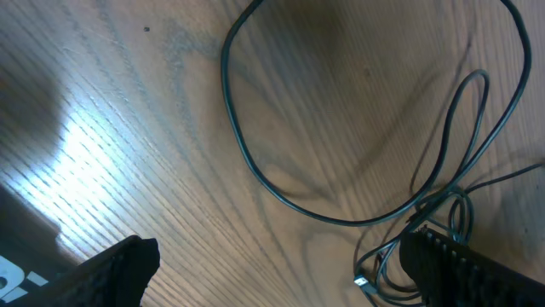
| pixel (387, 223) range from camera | 31.5 cm. |
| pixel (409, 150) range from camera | 29.6 cm. |
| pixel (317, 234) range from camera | 28.4 cm. |
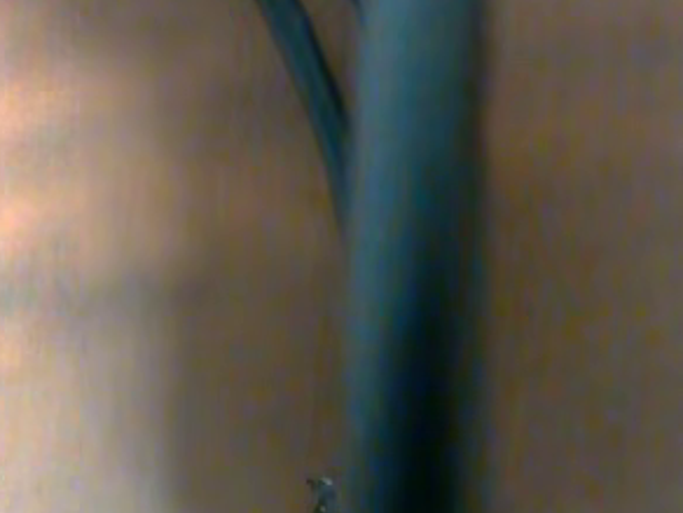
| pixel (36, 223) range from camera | 10.8 cm. |
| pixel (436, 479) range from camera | 9.8 cm. |
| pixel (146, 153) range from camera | 10.4 cm. |
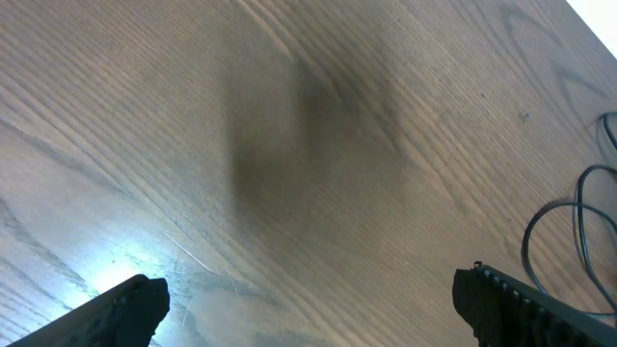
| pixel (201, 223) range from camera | 25.9 cm. |
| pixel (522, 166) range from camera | 36.8 cm. |
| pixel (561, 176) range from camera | 38.6 cm. |
